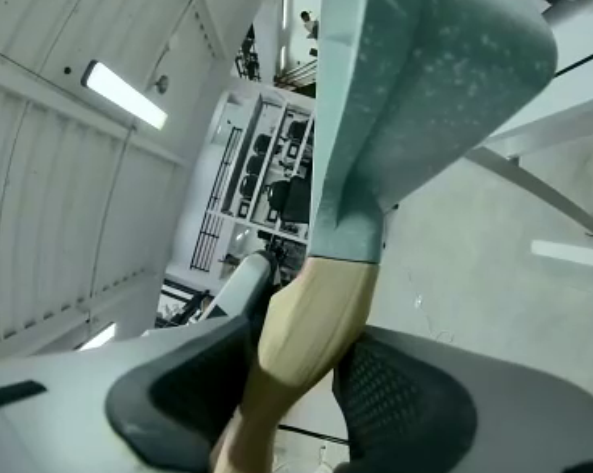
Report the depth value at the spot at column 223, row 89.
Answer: Approx. 354.0 centimeters.
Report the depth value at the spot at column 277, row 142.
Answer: Approx. 333.9 centimeters.
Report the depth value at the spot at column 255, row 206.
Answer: Approx. 341.3 centimeters.
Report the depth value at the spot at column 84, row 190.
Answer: Approx. 187.7 centimeters.
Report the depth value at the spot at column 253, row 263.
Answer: Approx. 21.4 centimeters.
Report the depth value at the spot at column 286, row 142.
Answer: Approx. 335.1 centimeters.
